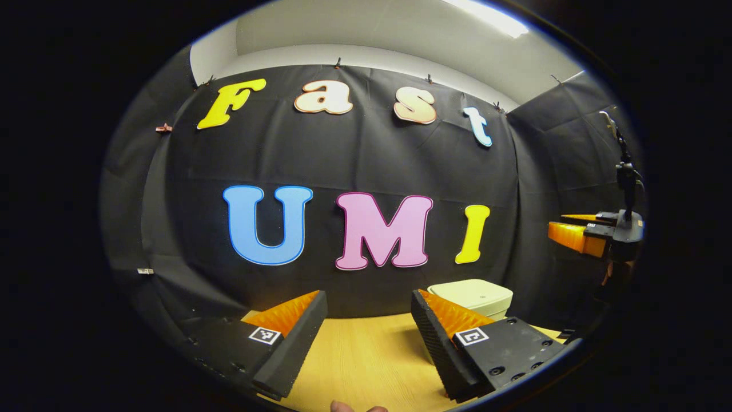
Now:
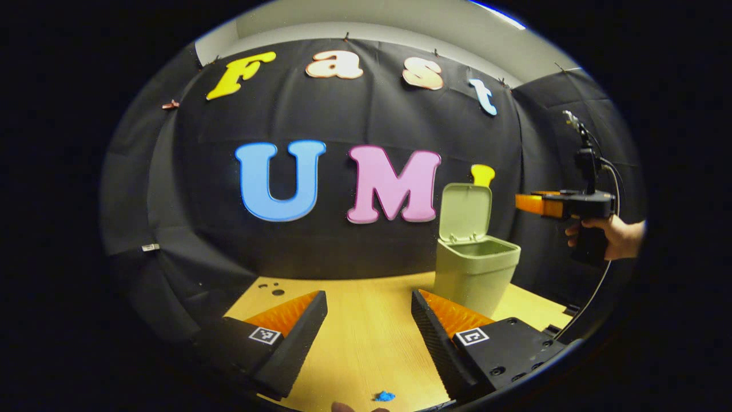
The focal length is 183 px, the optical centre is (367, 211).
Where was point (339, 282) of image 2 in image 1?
[330, 320]
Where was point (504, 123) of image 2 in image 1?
[499, 155]
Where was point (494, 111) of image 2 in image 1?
[489, 142]
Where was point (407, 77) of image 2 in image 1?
[398, 111]
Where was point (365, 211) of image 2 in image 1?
[354, 259]
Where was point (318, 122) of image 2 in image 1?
[306, 164]
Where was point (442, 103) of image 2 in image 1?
[435, 139]
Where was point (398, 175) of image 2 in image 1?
[387, 223]
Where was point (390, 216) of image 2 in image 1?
[379, 263]
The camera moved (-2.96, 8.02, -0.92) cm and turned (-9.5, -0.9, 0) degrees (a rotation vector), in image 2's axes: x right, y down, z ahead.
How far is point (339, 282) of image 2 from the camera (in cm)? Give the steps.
Match in image 1: (330, 320)
Lens distortion: too large to triangulate
Estimated depth ≈ 71.6 cm
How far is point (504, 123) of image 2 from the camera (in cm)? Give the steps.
Match in image 1: (499, 155)
Lens distortion: too large to triangulate
Estimated depth ≈ 65.9 cm
